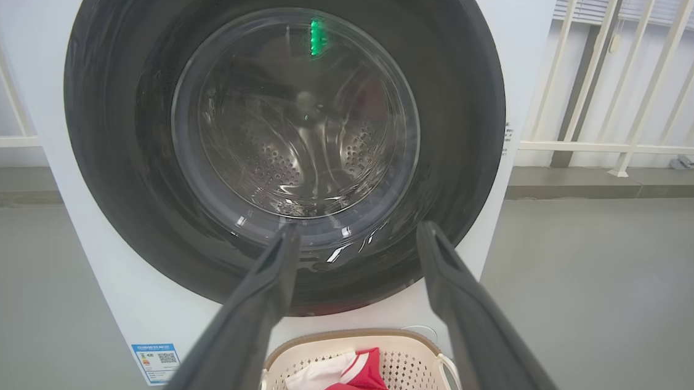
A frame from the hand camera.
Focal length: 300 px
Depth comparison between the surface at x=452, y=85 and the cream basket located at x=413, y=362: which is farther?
It's the cream basket located at x=413, y=362.
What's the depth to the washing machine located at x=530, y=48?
34.8 centimetres from the camera.
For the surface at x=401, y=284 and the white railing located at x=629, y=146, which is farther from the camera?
That would be the white railing located at x=629, y=146.
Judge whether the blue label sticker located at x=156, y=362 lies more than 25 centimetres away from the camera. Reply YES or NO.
YES
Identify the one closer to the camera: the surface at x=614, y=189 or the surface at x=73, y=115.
It looks like the surface at x=73, y=115 is nearer.
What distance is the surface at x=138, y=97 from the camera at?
Maybe 30.9 centimetres.
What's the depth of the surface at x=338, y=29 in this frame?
Roughly 32.3 centimetres.
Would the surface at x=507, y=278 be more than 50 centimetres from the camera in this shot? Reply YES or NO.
YES
